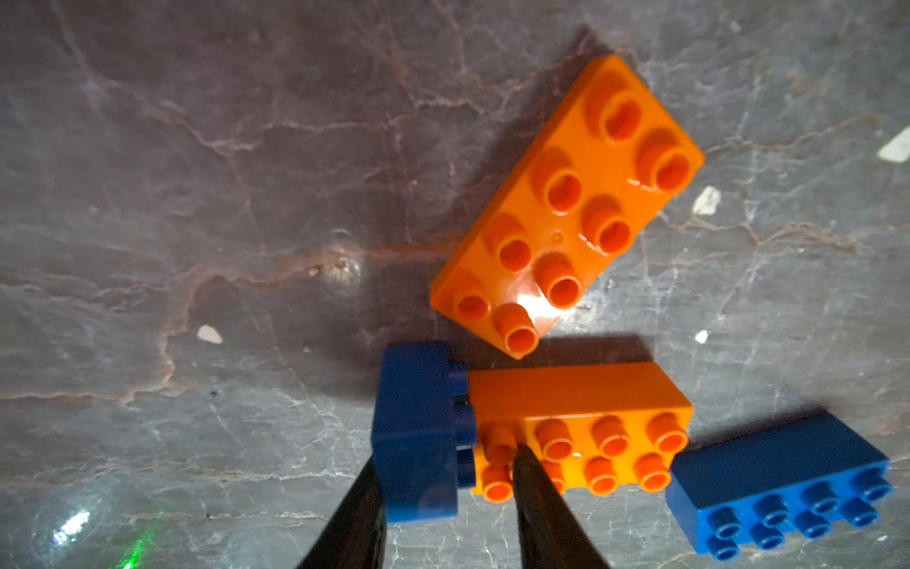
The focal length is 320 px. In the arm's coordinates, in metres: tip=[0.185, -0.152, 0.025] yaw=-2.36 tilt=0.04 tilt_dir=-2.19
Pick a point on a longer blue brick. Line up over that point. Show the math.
Longer blue brick: at (794, 477)
Spot straight below the gripper: (448, 467)
Error right in the picture ≈ 0.121 m
Error up in the picture ≈ -0.019 m
Picture right, in the arm's axes = (cos(yaw), sin(yaw)) = (cos(-2.36), sin(-2.36)) = (-0.710, -0.704)
Picture up, in the arm's axes = (-sin(yaw), cos(yaw)) = (0.704, -0.710)
Move = error right * picture right + error up * picture up = 0.121 * (-0.710, -0.704) + (-0.019) * (0.704, -0.710) = (-0.099, -0.072) m
Goal = tip + move = (0.185, -0.152) + (-0.099, -0.072) = (0.086, -0.224) m
Length of the move = sqrt((-0.099)^2 + (-0.072)^2) = 0.122 m
Lined up before moving (within 0.02 m)? 0.122 >= 0.02, so no
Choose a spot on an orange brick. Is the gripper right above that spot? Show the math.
Orange brick: at (611, 159)
Spot straight below the gripper: (448, 467)
Error right in the picture ≈ 0.035 m
Error up in the picture ≈ 0.079 m
Picture right, in the arm's axes = (cos(yaw), sin(yaw)) = (cos(-2.36), sin(-2.36)) = (-0.710, -0.704)
Picture up, in the arm's axes = (-sin(yaw), cos(yaw)) = (0.704, -0.710)
Move = error right * picture right + error up * picture up = 0.035 * (-0.710, -0.704) + 0.079 * (0.704, -0.710) = (0.031, -0.081) m
Goal = tip + move = (0.185, -0.152) + (0.031, -0.081) = (0.216, -0.233) m
Length of the move = sqrt(0.031^2 + (-0.081)^2) = 0.087 m
Lined up (within 0.02 m)? 0.087 >= 0.02, so no
